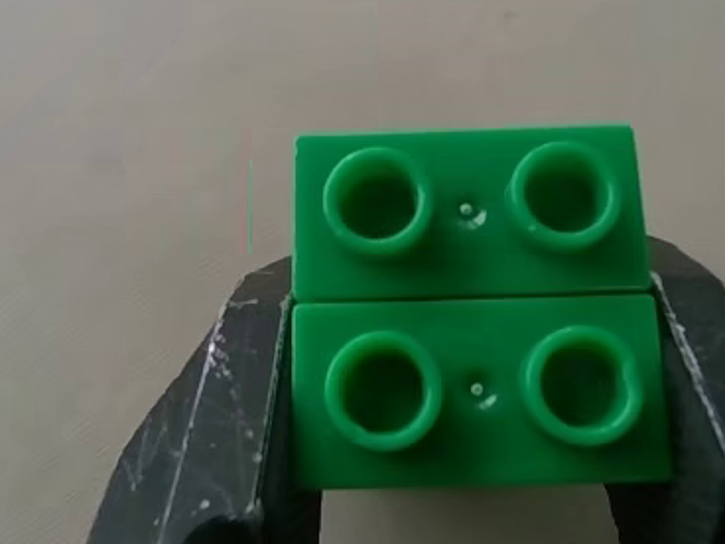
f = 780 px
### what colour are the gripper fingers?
black / dark grey

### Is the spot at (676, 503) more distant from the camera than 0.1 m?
no

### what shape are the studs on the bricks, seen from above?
round, hollow rings

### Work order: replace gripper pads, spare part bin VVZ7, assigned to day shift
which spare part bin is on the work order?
VVZ7

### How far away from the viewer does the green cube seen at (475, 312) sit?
0.074 m

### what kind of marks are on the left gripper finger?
whitish scratches and scuffs

